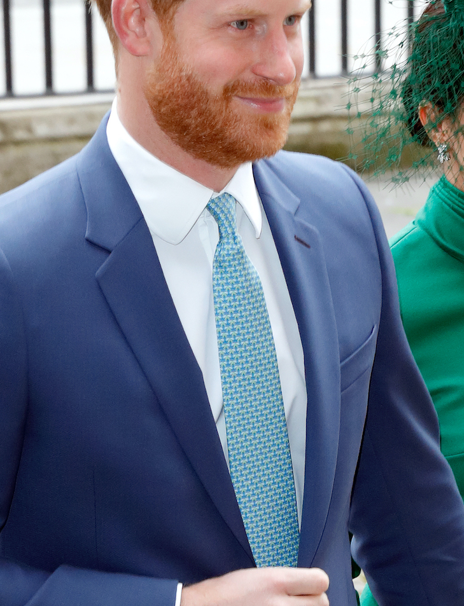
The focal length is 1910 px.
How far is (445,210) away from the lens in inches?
112

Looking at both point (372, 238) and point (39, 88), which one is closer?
point (372, 238)

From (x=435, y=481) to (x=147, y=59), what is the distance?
65 centimetres

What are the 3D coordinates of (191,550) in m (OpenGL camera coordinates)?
(-0.04, -0.25, -1.94)

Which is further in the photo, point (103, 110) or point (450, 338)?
point (103, 110)

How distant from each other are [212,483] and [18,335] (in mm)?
248

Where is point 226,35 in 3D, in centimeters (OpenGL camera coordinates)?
(0, 27, -193)

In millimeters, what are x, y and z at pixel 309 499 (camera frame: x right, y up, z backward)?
(81, -208, -2012)

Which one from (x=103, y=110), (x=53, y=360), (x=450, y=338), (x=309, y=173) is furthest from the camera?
(x=103, y=110)

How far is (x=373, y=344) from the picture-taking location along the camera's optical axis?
7.15 ft

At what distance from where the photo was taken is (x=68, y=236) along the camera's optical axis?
6.43ft

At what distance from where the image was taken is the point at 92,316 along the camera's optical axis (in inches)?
75.9

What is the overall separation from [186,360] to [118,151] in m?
0.26

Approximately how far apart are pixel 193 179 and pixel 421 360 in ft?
2.68

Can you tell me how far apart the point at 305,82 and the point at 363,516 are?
9419 mm

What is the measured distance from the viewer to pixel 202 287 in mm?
2042

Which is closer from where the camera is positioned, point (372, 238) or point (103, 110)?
point (372, 238)

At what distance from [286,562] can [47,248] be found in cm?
43

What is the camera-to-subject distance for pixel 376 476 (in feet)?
7.45

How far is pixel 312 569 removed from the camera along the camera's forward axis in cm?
191

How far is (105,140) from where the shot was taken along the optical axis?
6.77 feet

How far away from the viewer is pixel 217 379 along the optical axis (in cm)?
202

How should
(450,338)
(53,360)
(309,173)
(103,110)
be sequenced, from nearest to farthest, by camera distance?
(53,360), (309,173), (450,338), (103,110)
